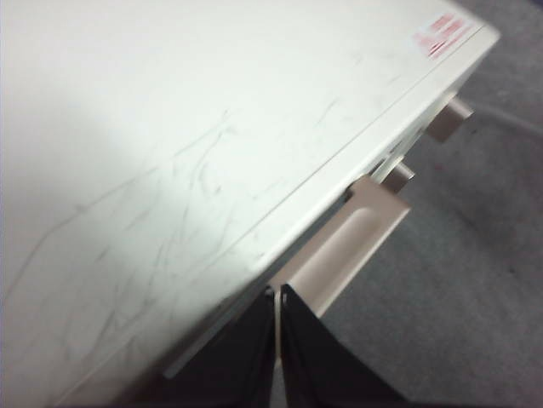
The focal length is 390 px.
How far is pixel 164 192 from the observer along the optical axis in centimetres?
14.4

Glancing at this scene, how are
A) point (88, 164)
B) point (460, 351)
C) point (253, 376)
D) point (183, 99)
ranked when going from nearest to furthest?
point (253, 376) < point (88, 164) < point (183, 99) < point (460, 351)

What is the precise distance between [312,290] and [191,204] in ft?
0.184

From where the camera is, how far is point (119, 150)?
14.9 centimetres

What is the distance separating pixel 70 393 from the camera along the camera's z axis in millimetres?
108

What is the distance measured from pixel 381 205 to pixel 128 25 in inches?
5.68

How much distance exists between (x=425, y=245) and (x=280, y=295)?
325 millimetres

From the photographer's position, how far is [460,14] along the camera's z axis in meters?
0.237

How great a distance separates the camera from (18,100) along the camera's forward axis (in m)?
0.152

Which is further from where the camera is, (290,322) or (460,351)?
(460,351)

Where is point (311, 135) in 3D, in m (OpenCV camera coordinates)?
(0.017, -0.030, 0.170)

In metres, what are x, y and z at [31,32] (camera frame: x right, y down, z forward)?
(-0.104, -0.075, 0.170)

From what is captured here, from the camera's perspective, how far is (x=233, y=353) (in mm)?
81

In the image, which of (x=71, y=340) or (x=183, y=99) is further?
(x=183, y=99)

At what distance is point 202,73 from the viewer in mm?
176

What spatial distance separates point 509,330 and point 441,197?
5.90 inches

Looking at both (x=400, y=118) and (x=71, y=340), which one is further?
(x=400, y=118)

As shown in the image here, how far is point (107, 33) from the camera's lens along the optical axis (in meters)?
0.178

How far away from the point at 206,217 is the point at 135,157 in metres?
0.037

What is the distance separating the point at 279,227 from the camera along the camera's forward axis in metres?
0.145

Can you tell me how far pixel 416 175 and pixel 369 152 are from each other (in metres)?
0.300

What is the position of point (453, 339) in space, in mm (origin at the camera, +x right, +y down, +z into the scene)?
(166, 124, 353)

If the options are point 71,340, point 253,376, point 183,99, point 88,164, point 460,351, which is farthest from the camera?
point 460,351
